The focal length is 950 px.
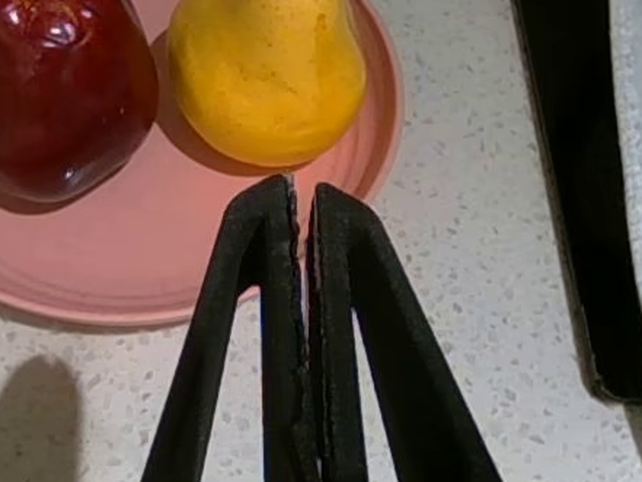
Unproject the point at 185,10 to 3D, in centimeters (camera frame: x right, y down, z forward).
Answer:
(-4.9, -8.2, 33.2)

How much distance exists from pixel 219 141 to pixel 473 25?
0.145 metres

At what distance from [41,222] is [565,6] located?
246mm

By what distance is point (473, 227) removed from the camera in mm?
366

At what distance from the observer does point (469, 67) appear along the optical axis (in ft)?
1.343

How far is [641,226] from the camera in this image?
1.183 ft

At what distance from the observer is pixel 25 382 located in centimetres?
30.9

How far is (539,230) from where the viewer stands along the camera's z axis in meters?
0.368

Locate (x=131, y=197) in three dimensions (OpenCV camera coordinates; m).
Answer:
(-0.072, -0.016, 0.346)

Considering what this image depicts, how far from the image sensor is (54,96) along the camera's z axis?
0.942 feet

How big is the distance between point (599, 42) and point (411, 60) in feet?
0.263

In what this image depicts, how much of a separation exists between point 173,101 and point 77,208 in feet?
0.196

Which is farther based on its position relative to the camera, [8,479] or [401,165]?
[401,165]

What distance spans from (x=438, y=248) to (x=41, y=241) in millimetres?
147

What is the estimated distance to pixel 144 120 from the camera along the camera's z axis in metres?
0.321

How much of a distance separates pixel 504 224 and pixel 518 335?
47 mm

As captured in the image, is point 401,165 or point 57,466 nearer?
point 57,466

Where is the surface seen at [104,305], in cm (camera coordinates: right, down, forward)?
(-7.7, 2.2, 32.2)

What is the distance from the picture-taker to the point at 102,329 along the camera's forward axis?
12.70 inches

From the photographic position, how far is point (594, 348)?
34.2 centimetres
